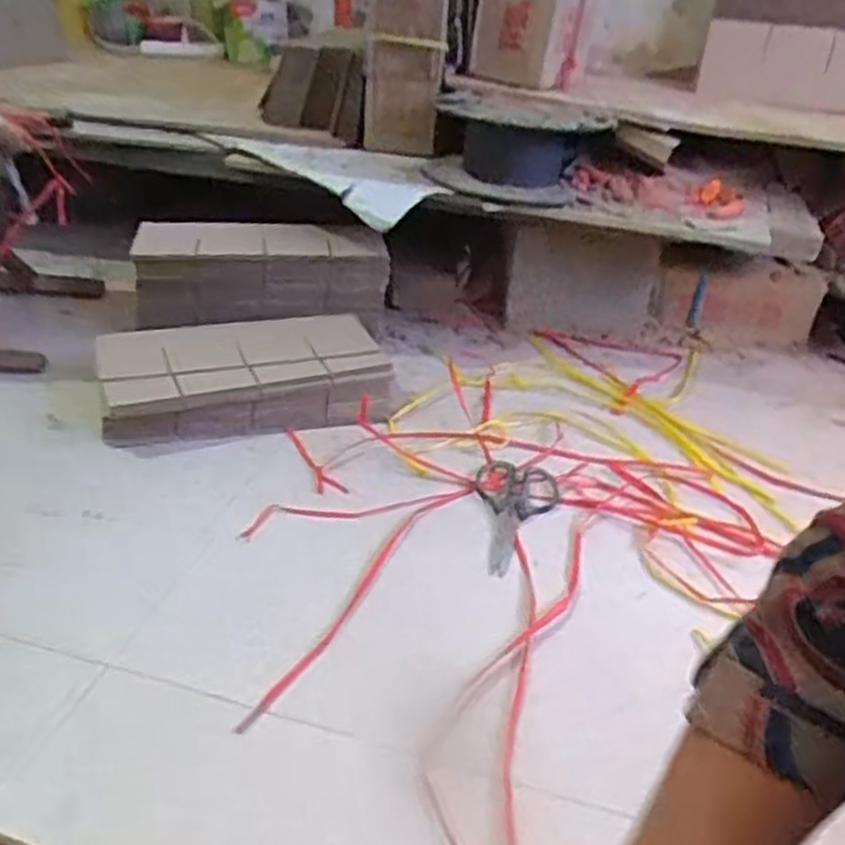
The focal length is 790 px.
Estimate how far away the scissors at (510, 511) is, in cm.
87.3
